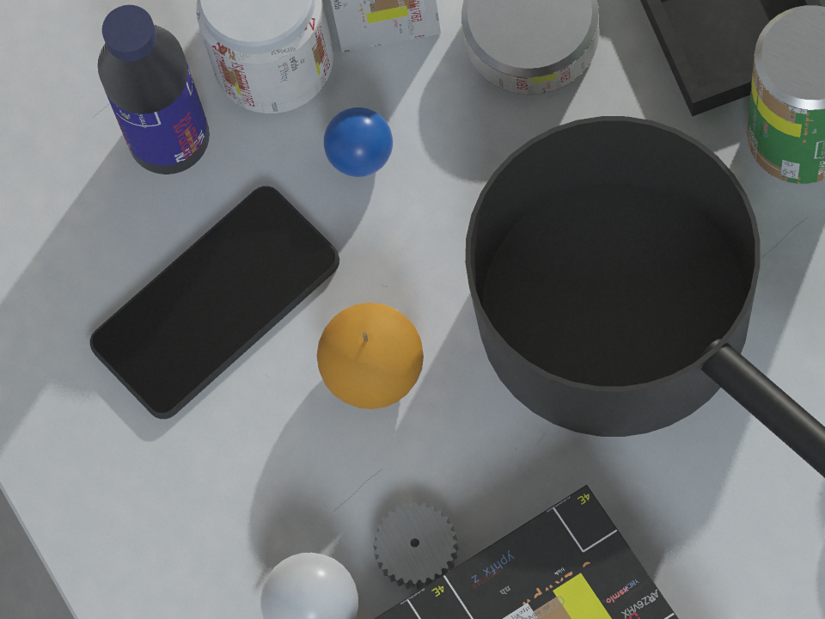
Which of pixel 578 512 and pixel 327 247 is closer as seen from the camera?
pixel 578 512

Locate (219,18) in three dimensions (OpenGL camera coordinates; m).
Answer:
(-0.115, 0.174, -1.751)

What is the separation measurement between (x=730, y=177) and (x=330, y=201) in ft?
0.858

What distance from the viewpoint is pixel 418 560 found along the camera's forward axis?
1.719 metres

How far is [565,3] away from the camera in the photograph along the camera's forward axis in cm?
181.1

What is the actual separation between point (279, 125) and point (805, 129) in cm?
33.6

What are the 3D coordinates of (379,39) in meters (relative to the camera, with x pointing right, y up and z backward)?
(-0.021, 0.169, -1.841)

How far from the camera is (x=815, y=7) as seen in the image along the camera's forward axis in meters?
1.705

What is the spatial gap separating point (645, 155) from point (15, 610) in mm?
1118

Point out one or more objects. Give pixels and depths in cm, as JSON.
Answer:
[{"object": "gear", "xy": [410, 534], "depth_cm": 172.5}, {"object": "ball", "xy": [357, 142], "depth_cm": 178.3}]

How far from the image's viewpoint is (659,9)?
5.975ft

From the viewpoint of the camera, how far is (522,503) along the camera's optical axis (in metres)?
1.742

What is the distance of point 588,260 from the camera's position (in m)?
1.786

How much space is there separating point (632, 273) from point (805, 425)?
0.191m

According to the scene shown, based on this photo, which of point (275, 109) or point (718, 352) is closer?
point (718, 352)

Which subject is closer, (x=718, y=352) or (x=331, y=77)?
(x=718, y=352)

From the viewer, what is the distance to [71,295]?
5.929ft

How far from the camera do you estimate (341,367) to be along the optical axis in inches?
67.84
